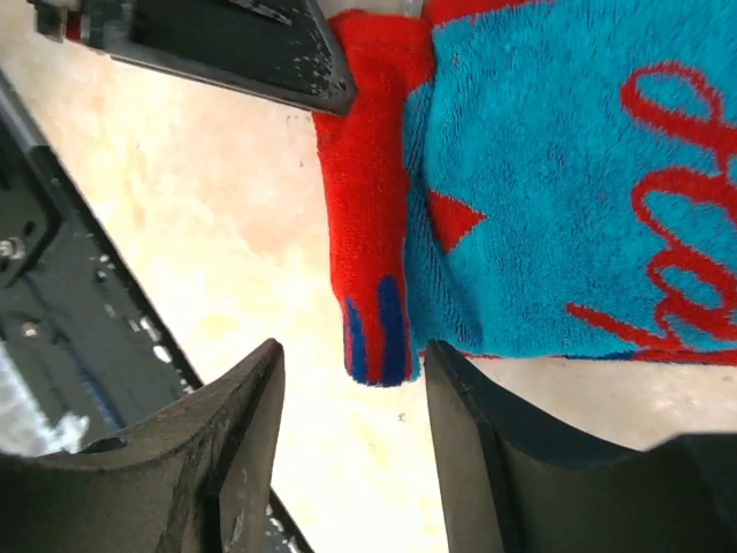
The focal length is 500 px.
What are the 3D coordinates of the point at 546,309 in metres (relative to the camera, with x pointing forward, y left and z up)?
(0.165, -0.059, -0.011)

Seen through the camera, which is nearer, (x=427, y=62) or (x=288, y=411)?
(x=427, y=62)

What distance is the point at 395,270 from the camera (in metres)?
0.174

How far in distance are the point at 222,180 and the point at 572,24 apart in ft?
0.528

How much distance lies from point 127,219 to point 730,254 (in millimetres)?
268

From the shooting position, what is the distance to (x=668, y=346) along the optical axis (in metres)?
0.151

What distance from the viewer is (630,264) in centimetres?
15.6

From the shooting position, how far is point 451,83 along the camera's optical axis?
0.170 metres

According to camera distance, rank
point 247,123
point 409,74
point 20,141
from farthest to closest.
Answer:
point 20,141, point 247,123, point 409,74

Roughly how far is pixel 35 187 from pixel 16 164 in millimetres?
17

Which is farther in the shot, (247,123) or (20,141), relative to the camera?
(20,141)

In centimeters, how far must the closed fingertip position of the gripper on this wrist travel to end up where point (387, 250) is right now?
4.0

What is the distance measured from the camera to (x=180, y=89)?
242mm

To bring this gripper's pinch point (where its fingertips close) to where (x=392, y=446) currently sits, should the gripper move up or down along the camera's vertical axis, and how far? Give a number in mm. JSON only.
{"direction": "down", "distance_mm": 53}

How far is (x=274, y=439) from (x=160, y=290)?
16.3 cm

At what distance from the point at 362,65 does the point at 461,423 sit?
127 millimetres

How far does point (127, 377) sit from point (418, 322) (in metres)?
0.186

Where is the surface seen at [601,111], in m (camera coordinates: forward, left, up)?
(0.155, -0.073, 0.052)

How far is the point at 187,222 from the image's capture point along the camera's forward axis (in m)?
0.251

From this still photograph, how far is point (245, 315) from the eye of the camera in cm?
24.3

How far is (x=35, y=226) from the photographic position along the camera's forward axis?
0.291 m

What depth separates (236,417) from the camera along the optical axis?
0.295ft

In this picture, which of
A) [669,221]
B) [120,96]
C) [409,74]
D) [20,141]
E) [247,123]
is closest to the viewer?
[669,221]

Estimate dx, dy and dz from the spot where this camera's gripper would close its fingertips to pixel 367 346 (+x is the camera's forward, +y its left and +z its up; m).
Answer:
(0.025, -0.003, -0.003)

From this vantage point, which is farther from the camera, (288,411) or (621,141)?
(288,411)

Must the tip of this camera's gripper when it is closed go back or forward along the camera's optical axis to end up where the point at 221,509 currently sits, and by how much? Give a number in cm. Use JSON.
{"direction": "back", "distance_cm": 7.0}

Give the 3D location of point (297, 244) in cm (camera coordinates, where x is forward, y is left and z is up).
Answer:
(22.5, 3.2, 1.4)
